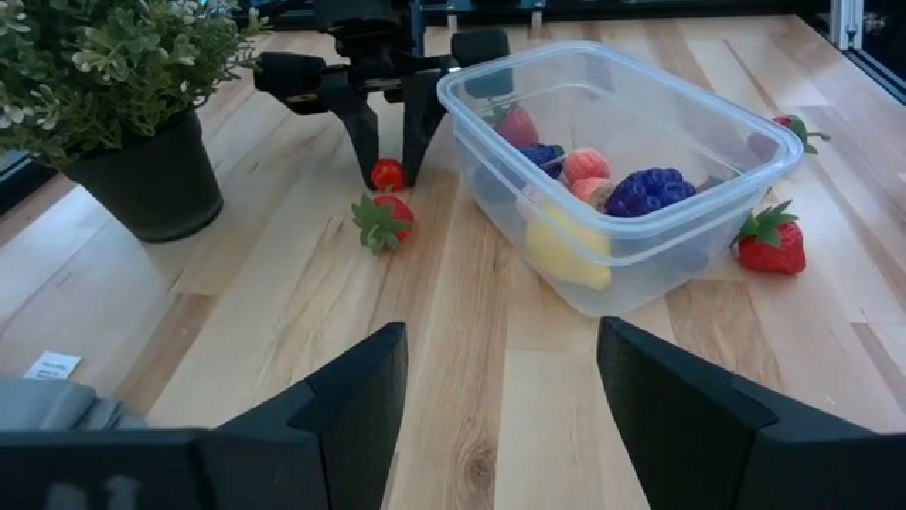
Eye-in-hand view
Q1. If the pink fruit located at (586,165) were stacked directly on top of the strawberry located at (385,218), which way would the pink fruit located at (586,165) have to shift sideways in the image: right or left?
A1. left

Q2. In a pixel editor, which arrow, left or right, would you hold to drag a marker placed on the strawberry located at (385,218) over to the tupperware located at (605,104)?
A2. right

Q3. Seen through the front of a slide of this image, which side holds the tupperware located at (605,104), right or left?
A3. right

